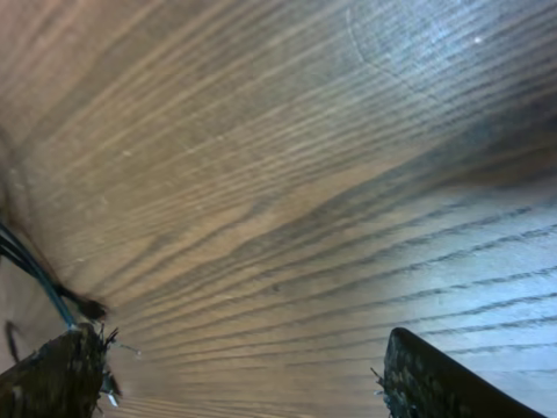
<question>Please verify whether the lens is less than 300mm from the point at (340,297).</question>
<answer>yes</answer>
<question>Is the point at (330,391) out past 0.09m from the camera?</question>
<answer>yes</answer>
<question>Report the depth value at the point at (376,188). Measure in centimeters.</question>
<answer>13.7cm</answer>
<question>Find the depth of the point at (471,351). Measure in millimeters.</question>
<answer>144mm</answer>
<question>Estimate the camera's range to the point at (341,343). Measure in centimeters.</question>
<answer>17.2cm</answer>
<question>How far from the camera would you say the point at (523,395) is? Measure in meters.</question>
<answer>0.141m</answer>
